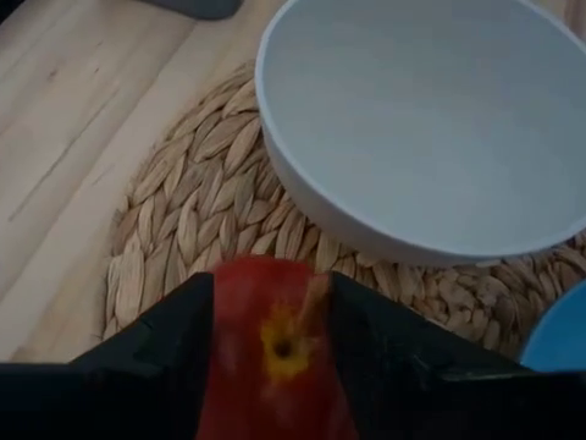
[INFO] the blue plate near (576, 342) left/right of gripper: right
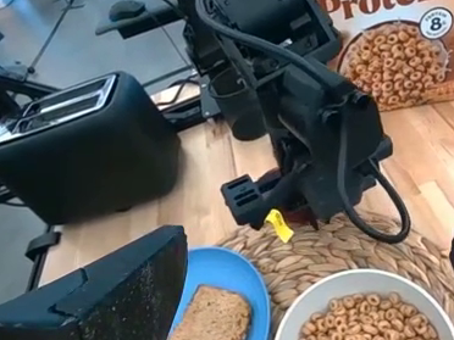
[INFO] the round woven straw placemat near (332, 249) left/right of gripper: right
